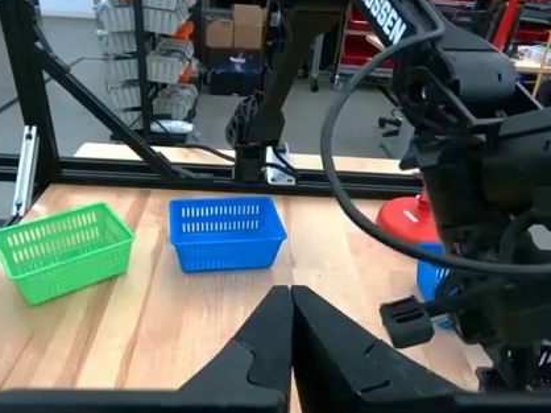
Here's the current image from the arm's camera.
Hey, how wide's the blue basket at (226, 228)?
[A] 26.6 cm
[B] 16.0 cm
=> [B]
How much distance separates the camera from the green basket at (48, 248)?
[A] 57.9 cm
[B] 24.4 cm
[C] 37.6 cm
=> [A]
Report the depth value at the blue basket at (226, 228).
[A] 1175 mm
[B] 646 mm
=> [B]
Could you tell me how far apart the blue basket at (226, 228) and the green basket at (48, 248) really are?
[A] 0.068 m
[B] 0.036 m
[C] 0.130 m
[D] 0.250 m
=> [D]
